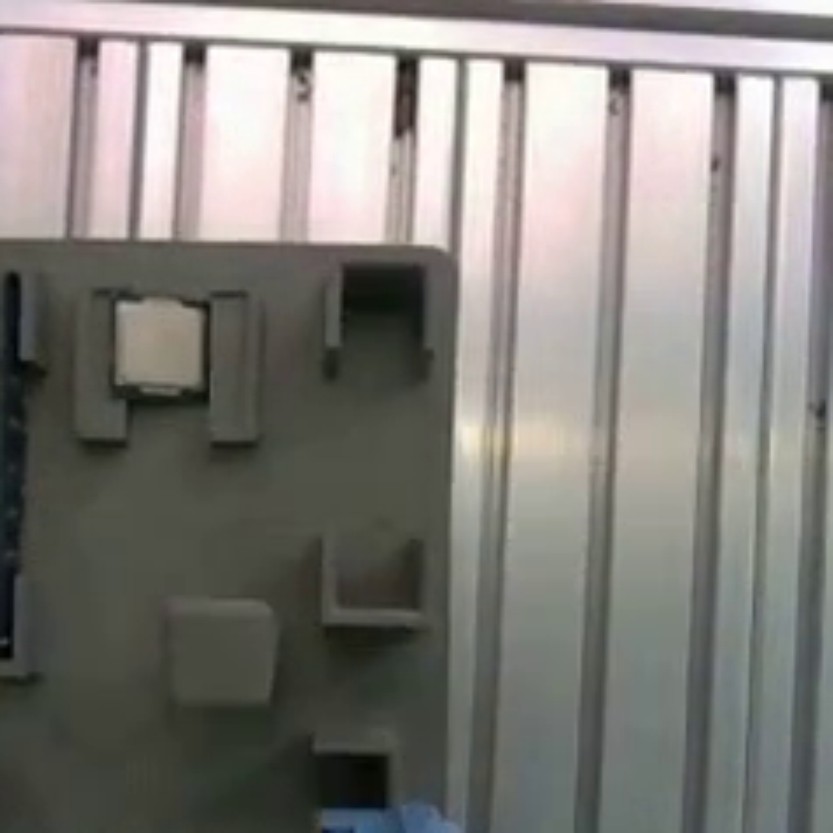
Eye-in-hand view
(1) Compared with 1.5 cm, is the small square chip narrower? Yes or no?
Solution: No
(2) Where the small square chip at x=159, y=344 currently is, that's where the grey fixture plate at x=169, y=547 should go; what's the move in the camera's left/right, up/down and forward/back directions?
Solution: 0.3 cm to the left, then 7.2 cm up, then 0.6 cm back
